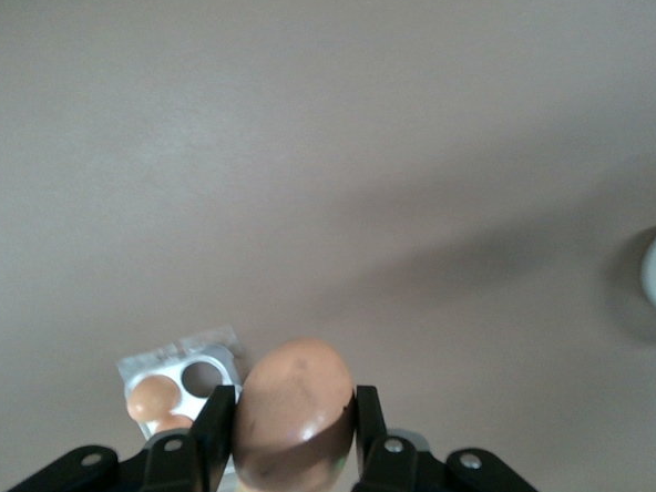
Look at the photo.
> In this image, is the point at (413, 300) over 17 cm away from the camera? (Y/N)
Y
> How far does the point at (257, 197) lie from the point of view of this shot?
That's 39.2 cm.
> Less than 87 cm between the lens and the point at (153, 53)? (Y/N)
Y
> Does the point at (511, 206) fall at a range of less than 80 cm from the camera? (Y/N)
Y
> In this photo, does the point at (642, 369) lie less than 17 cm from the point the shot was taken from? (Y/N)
N
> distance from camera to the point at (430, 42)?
It's about 35.7 cm away.
